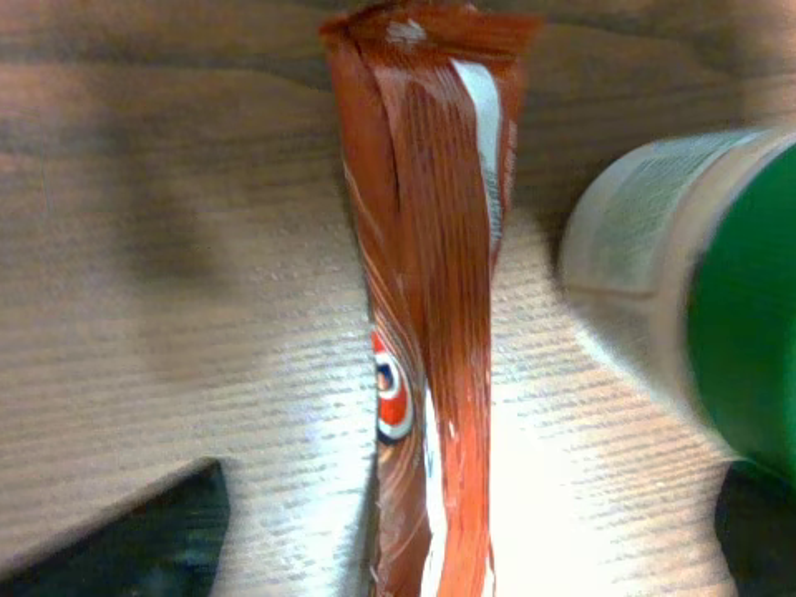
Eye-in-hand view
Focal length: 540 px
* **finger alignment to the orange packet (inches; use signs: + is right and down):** (-0.3, -2.6)
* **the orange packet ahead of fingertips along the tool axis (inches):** 1.5
